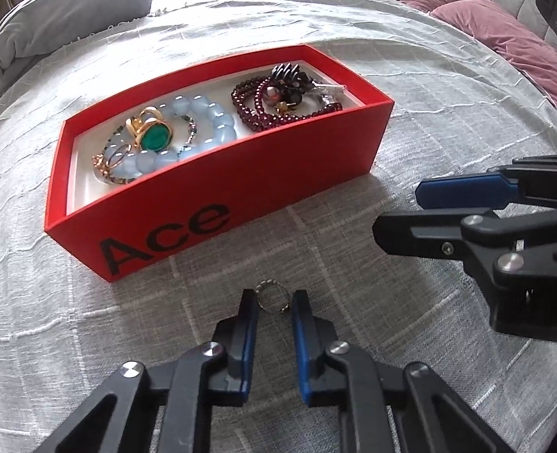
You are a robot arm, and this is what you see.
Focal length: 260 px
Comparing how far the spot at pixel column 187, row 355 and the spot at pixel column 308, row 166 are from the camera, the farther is the spot at pixel column 308, row 166.
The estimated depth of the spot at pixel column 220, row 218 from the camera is 13.0 centimeters.
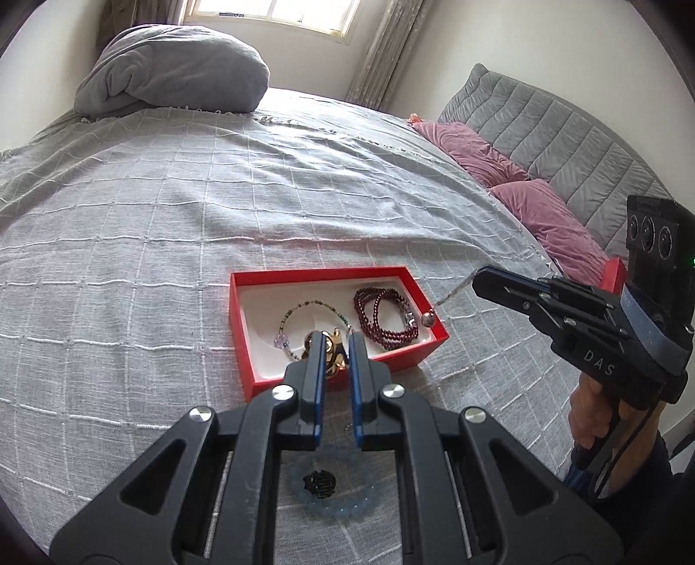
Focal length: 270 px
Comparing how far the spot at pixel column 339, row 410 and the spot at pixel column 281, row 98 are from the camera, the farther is the spot at pixel column 281, row 98.
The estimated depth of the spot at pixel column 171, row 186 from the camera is 32.7 centimeters.
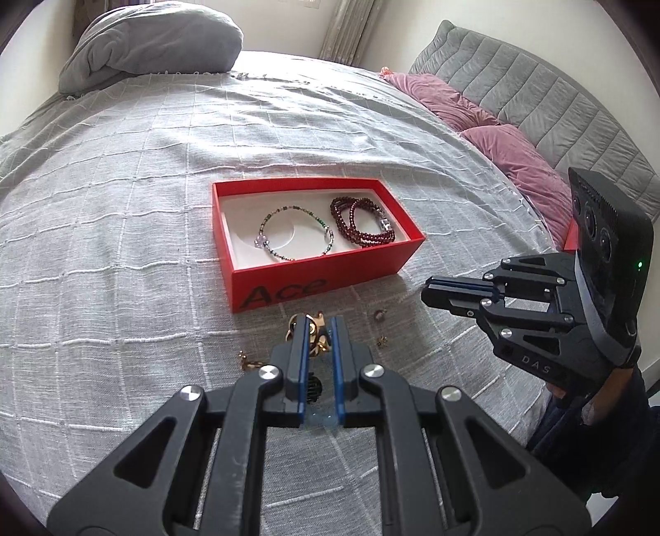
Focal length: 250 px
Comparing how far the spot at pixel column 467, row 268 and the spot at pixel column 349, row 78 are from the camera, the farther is the spot at pixel column 349, row 78.
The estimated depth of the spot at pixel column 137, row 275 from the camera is 18.2 centimeters.
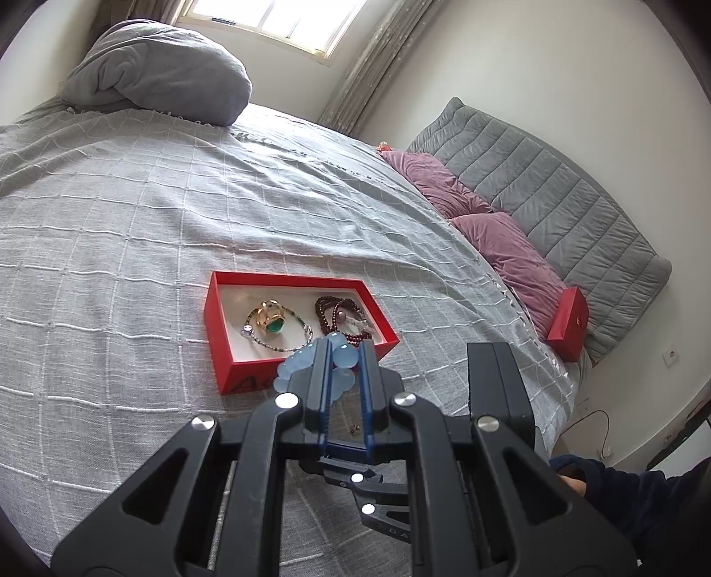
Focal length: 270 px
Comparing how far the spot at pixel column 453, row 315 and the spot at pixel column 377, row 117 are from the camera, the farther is the spot at pixel column 377, row 117.
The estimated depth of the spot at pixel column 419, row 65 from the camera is 189.5 centimeters.
